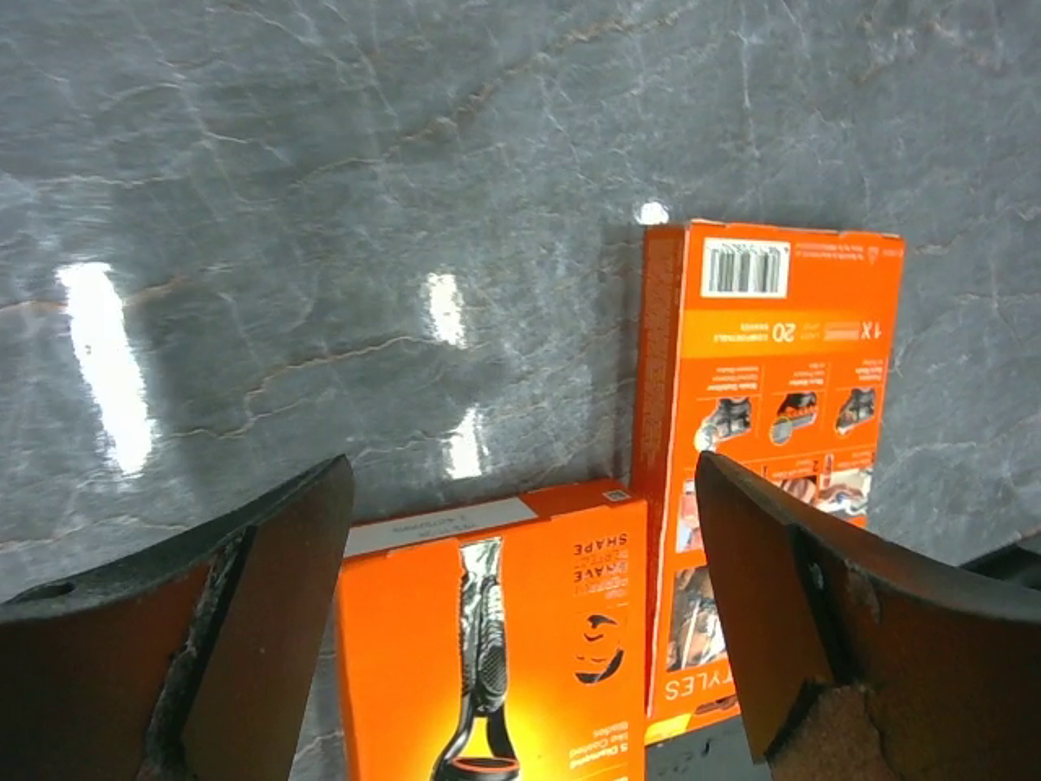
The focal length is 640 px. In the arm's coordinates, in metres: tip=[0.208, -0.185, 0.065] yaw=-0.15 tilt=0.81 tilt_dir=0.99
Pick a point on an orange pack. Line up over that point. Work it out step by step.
Orange pack: pixel (490, 627)
Spot straight below the gripper: (451, 425)
Error right in the image ≈ 0.005 m
Error up in the image ≈ -0.060 m
Image right, in the arm's axes = (cos(yaw), sin(yaw)) = (cos(-0.15), sin(-0.15)) = (0.989, -0.149)
Image up, in the arm's axes = (-sin(yaw), cos(yaw)) = (0.149, 0.989)
Move = error right · image right + error up · image up = 0.005 · (0.989, -0.149) + (-0.060) · (0.149, 0.989) = (-0.004, -0.060) m
Goal = tip + move = (0.208, -0.185) + (-0.004, -0.060) = (0.204, -0.245) m
Length of the move = √((-0.004)² + (-0.060)²) = 0.060 m
Lined up already (within 0.02 m)? 0.060 ≥ 0.02, so no
